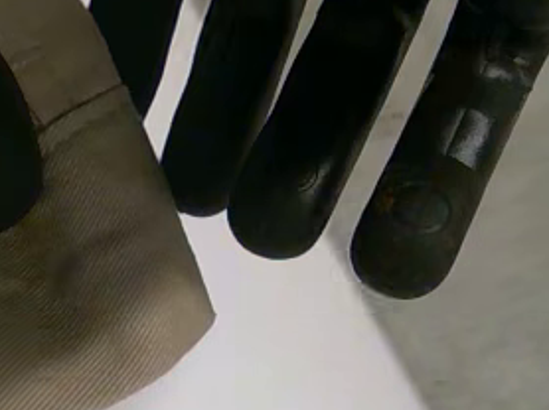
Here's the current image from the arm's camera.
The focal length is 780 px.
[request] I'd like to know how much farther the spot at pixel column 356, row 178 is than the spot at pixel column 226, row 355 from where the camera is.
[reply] 21.3 centimetres
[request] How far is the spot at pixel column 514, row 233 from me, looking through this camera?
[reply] 54.6 centimetres
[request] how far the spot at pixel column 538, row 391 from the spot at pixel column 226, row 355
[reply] 28.0 centimetres
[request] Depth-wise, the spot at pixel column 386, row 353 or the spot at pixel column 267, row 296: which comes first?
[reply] The spot at pixel column 267, row 296
